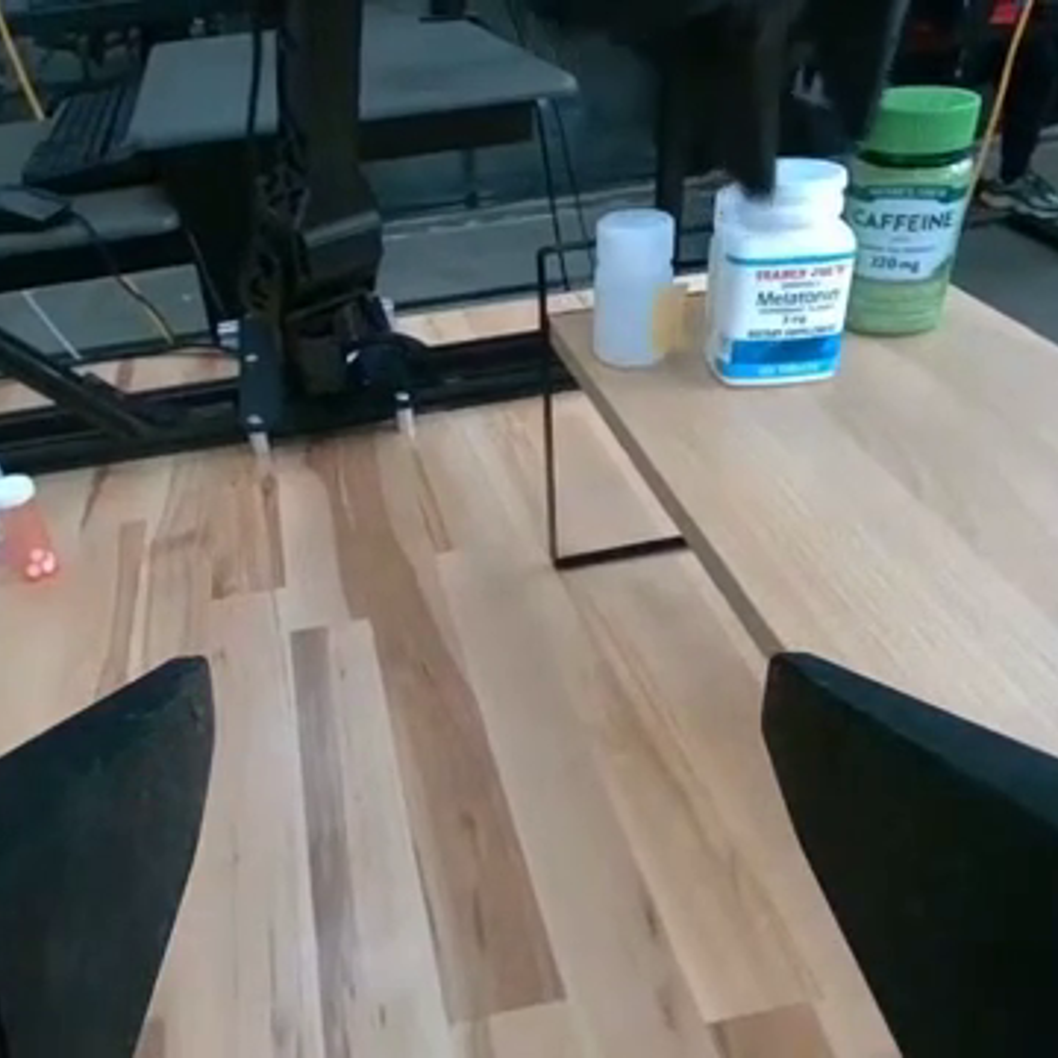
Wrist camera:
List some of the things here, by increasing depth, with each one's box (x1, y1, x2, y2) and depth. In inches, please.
1. white pill bottle: [705, 159, 855, 385]; 14.5 in
2. green pill bottle: [843, 85, 982, 335]; 15.1 in
3. translucent plastic vial: [594, 209, 676, 367]; 15.5 in
4. black keyboard: [21, 79, 153, 194]; 42.9 in

